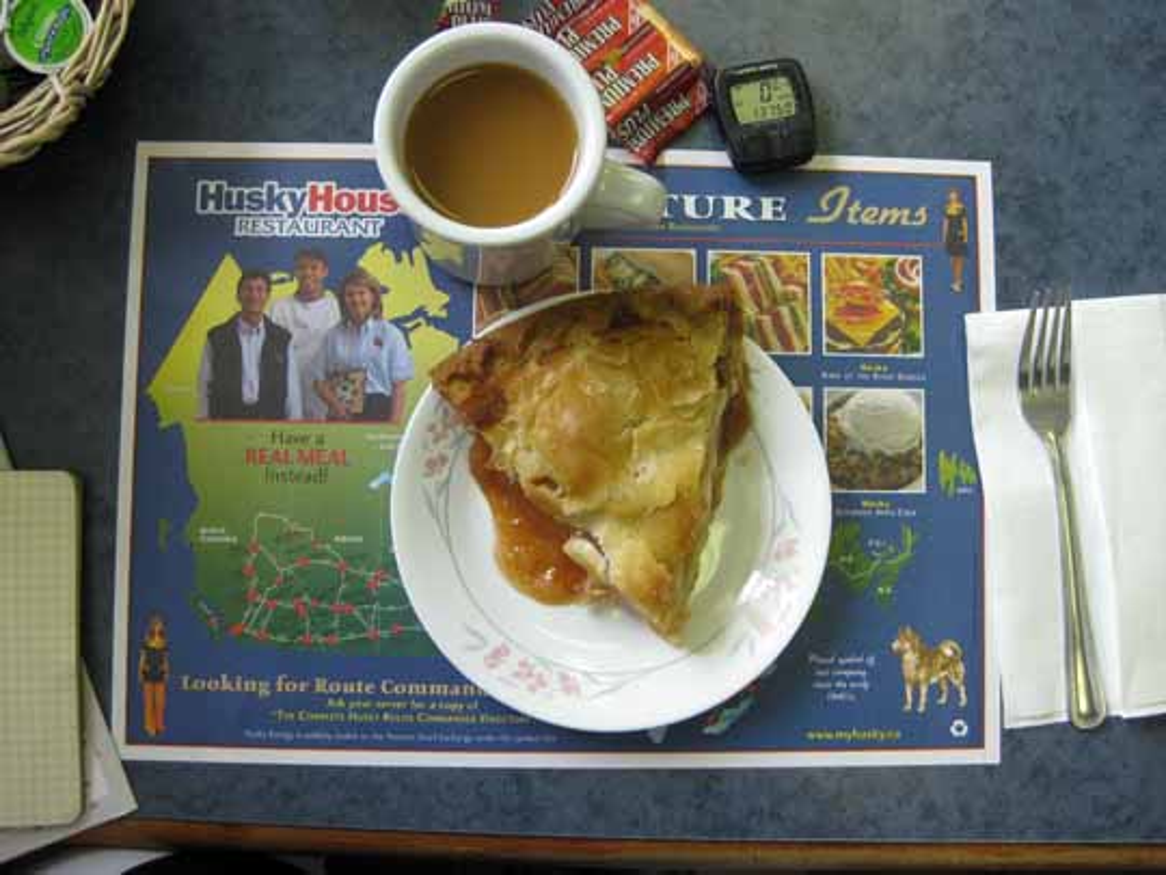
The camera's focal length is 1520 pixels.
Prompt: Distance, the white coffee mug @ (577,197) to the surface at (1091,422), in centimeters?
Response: 24.1

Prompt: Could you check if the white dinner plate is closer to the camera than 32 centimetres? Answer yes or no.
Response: No.

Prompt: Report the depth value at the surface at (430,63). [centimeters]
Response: 55.7

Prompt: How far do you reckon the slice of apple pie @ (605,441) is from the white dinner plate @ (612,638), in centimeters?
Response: 8.2

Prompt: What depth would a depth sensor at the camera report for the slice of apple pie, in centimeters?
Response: 58.0

